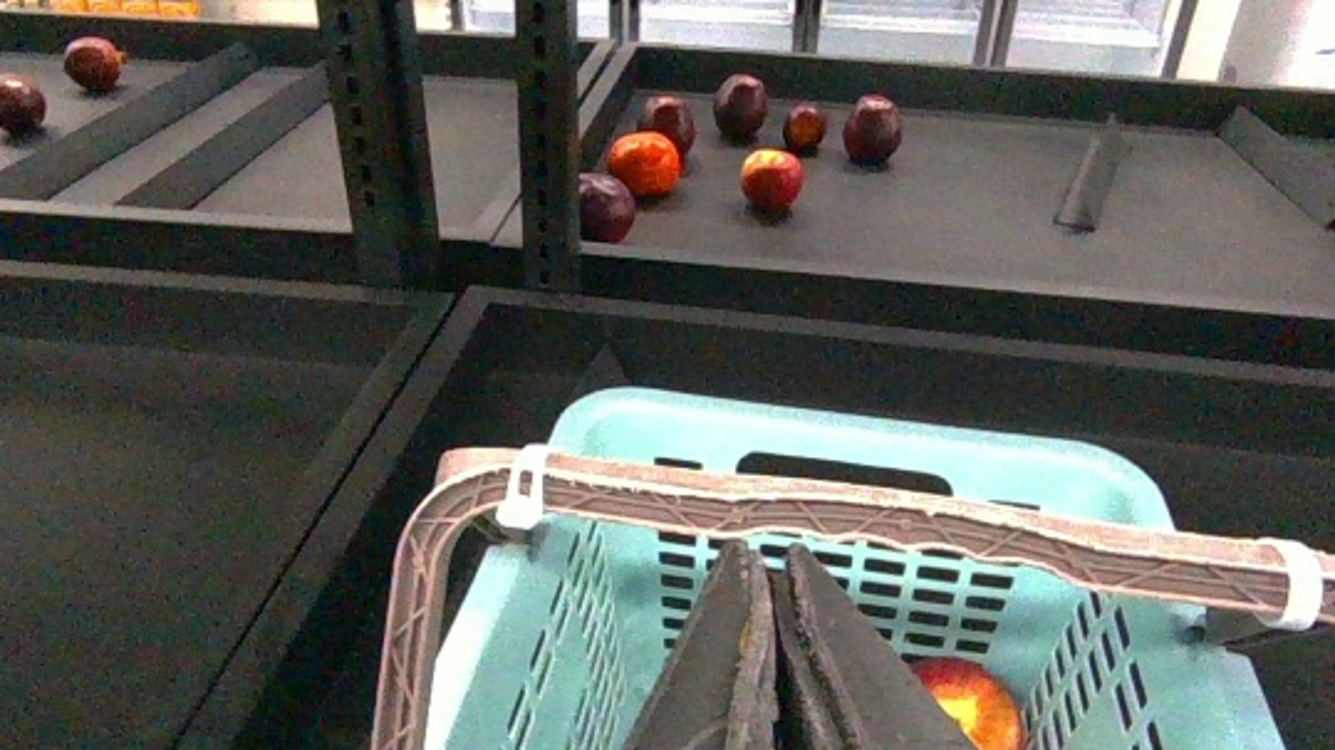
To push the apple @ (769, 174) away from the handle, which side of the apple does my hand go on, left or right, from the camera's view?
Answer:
right
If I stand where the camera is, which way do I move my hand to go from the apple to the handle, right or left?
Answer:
right
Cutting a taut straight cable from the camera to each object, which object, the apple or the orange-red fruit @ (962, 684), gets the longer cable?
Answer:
the apple
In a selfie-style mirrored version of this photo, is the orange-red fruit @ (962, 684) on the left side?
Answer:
yes
